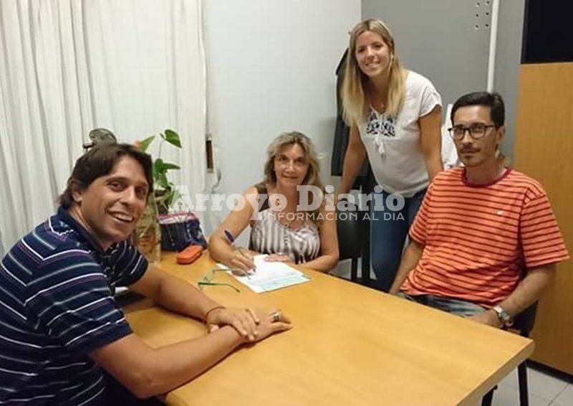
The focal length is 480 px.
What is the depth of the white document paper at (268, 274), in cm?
160.5
